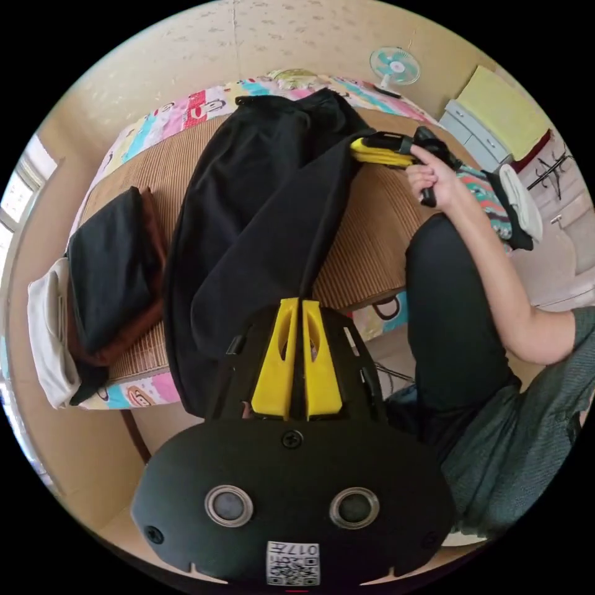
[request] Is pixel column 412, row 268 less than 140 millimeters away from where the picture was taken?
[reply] No
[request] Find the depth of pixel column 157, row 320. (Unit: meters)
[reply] Approximately 0.243 meters
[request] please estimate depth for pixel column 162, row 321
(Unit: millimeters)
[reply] Approximately 249 millimeters
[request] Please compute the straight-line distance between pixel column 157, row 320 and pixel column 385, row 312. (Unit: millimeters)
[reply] Approximately 413 millimeters
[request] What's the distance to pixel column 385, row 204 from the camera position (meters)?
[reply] Approximately 0.308 meters
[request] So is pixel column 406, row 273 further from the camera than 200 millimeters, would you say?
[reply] Yes
